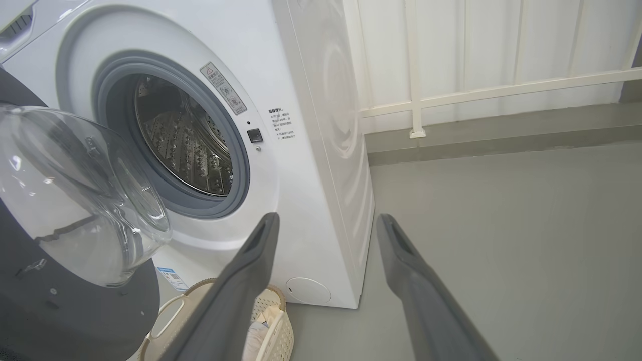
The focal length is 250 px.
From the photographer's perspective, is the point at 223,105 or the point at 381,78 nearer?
the point at 223,105

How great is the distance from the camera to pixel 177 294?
0.817m

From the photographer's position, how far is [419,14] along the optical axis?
0.990 meters

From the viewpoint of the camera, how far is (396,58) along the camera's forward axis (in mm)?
1095

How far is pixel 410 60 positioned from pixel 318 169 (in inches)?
36.73

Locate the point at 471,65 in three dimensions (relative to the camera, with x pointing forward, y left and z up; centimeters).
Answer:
(103.3, -64.9, 57.8)

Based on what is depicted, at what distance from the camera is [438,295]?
6.7cm

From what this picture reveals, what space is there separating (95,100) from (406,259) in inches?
24.81

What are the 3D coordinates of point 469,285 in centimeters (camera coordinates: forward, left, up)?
(59.7, -36.7, -21.1)

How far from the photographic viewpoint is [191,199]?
60.0 centimetres

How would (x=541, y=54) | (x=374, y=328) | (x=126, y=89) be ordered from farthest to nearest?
(x=541, y=54), (x=374, y=328), (x=126, y=89)

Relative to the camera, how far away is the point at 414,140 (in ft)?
3.955

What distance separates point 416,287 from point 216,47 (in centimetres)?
38.2

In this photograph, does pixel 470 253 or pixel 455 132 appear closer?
pixel 470 253

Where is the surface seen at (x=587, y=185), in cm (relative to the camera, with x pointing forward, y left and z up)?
(76.3, -87.5, 4.8)

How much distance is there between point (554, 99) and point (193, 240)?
1.603 metres

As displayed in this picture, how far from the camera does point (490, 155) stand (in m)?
1.059

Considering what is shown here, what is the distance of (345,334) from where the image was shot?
0.577 m

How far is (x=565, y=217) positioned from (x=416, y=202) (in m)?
0.425

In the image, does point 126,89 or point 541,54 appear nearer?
point 126,89

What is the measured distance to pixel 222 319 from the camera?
2.53 inches

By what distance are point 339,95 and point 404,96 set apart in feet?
2.559

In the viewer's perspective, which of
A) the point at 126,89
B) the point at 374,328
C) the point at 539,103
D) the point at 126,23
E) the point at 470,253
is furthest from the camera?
the point at 539,103
